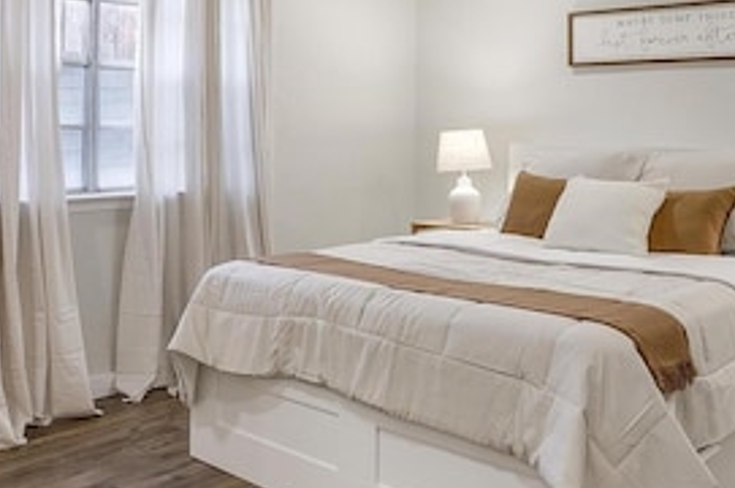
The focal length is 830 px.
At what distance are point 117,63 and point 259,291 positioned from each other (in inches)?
67.0

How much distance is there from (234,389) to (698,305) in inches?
64.9

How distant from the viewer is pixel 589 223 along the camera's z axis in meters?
3.77

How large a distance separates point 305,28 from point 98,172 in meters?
1.52

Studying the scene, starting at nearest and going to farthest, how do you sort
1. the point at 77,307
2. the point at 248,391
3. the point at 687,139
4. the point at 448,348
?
the point at 448,348 < the point at 248,391 < the point at 77,307 < the point at 687,139

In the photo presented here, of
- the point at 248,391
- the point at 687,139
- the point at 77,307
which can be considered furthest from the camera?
the point at 687,139

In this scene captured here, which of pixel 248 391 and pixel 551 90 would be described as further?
pixel 551 90

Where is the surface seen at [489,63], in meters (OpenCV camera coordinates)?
(0.76, -1.15, 5.21)

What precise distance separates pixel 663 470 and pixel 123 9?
3171 millimetres

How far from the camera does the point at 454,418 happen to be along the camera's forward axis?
244 centimetres

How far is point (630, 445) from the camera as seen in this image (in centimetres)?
225

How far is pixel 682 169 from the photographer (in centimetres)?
400

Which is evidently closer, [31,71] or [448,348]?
[448,348]

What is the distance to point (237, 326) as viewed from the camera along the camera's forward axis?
10.0ft

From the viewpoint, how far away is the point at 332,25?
495 cm

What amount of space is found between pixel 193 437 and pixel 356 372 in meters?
1.01

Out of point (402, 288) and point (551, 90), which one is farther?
point (551, 90)

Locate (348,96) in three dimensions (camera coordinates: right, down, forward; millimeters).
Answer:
(-127, -935, 5125)

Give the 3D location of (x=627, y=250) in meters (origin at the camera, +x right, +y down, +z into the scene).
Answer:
(1.11, 0.01, 3.67)

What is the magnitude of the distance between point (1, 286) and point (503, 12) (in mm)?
3308

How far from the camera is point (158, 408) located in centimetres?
396

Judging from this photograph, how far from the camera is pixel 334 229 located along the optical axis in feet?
16.9

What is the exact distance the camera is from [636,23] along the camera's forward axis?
15.0ft
